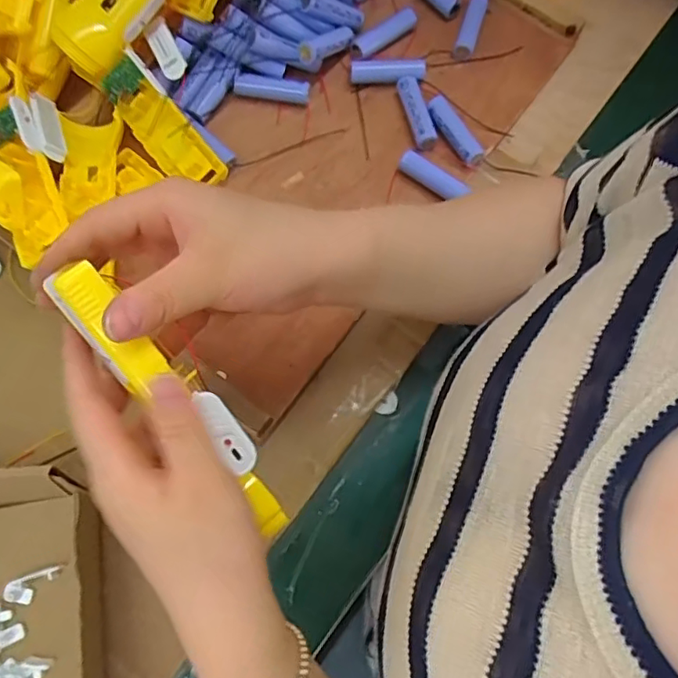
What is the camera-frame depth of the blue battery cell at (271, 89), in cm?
50.2
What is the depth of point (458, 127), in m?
0.496
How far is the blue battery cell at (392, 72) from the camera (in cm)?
51.7
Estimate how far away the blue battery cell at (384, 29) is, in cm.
52.3
